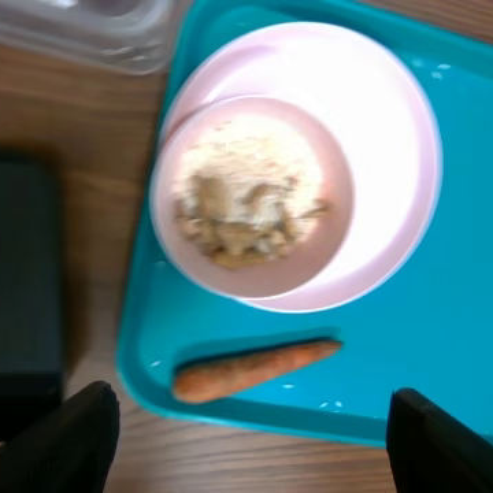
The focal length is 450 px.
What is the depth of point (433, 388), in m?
0.363
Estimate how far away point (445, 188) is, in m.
0.326
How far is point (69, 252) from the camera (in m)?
0.302
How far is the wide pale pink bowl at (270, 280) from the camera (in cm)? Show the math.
Actual span ~ 12.1 cm
Opposite edges: (251, 96), (251, 297)
Span in pixels = 297 - 96 = 201 px
Depth = focal length * actual span / span in pixels = 450 * 12.1 / 201 = 27.1 cm
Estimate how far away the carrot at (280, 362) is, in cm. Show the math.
Actual span ~ 12.6 cm
Opposite edges: (172, 389), (340, 348)
Span in pixels = sqrt((340 - 172)**2 + (389 - 348)**2) = 173 px
Depth = focal length * actual span / span in pixels = 450 * 12.6 / 173 = 32.8 cm
